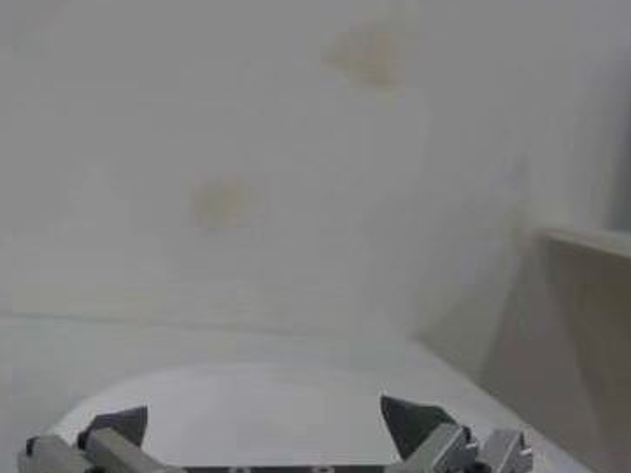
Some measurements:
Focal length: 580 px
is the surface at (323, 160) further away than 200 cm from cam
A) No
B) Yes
A
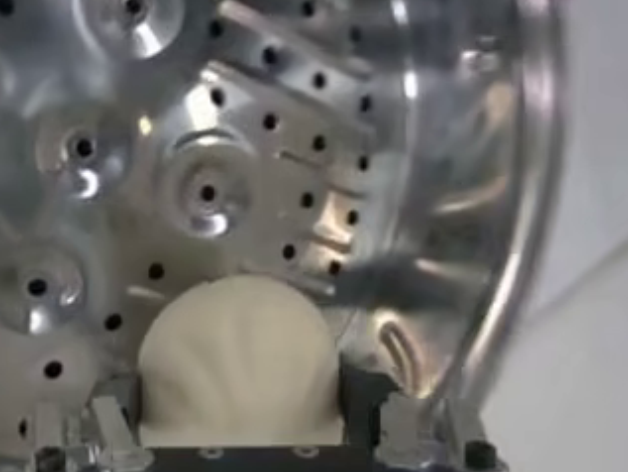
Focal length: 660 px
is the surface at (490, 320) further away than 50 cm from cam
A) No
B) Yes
A
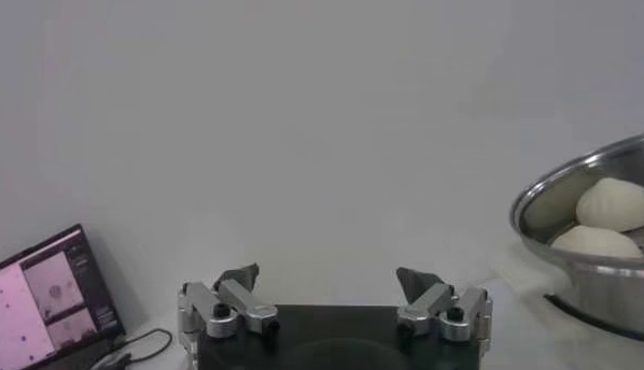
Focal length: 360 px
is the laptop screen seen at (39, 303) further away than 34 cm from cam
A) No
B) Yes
B
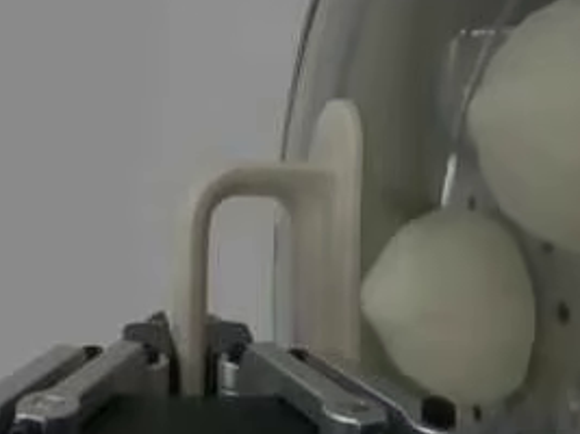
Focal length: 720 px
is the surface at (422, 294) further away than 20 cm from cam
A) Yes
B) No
A
